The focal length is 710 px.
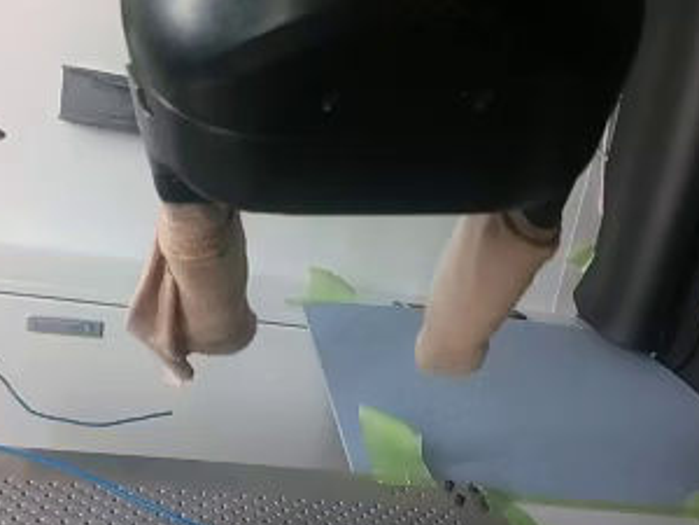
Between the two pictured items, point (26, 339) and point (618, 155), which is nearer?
point (26, 339)

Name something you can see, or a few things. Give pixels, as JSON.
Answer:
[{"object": "cable", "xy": [66, 467]}]

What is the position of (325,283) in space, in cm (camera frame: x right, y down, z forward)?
(-4.4, 3.8, 127.1)

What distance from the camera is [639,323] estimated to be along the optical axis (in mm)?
1289

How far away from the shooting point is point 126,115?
128.2cm

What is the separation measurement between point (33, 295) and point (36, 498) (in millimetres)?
545

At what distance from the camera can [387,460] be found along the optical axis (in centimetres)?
82.1

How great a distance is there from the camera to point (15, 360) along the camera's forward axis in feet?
3.593

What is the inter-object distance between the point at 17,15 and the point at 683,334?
50.56 inches

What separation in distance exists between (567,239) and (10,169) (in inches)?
44.47

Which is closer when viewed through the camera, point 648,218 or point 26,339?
point 26,339

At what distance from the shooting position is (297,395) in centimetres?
121.1

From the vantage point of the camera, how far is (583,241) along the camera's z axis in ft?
5.092

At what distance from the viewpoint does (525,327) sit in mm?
1325

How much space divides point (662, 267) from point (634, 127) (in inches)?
10.37

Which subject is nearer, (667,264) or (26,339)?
(26,339)

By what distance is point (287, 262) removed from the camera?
142.7cm

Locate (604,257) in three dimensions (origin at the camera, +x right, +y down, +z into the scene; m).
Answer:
(0.478, -0.008, 1.371)
